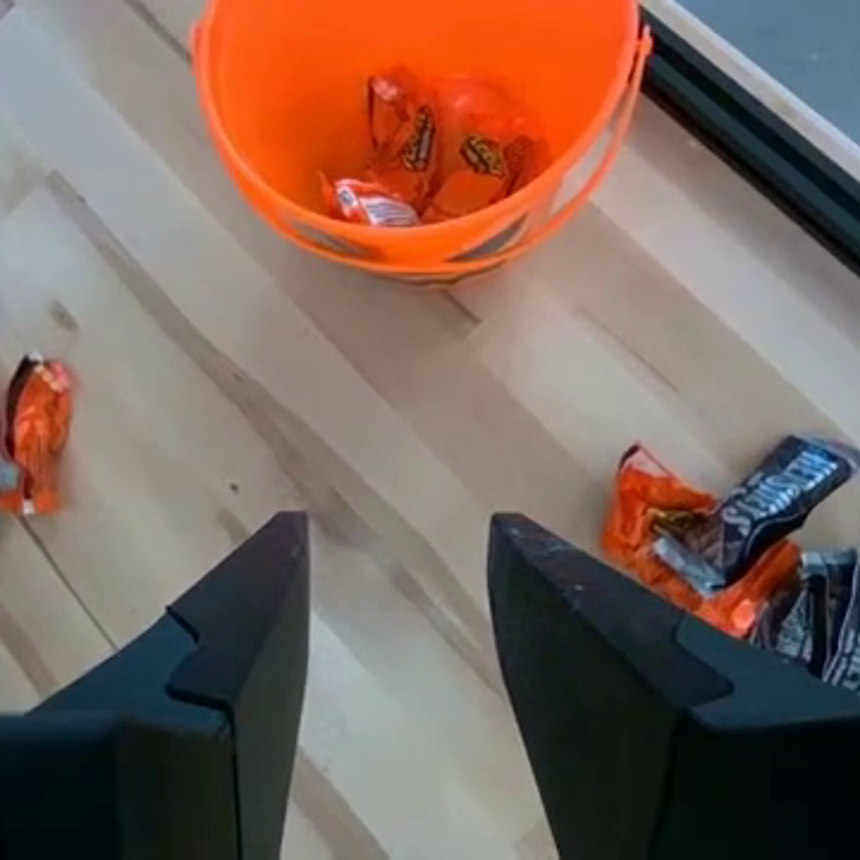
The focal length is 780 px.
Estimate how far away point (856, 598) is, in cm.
29.0
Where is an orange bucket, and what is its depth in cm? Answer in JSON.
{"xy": [287, 51], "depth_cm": 31.5}
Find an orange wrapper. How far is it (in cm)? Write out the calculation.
Location: (39, 402)
Edge pixels: (23, 515), (40, 358)
Span in the image = √((40 − 23)² + (515 − 358)²) = 158 px
True span ≈ 7.7 cm
Distance from the camera = focal length × true span ÷ span in the image = 780 × 7.7 ÷ 158 = 38.0 cm
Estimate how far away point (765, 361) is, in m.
0.329
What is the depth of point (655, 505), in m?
0.313
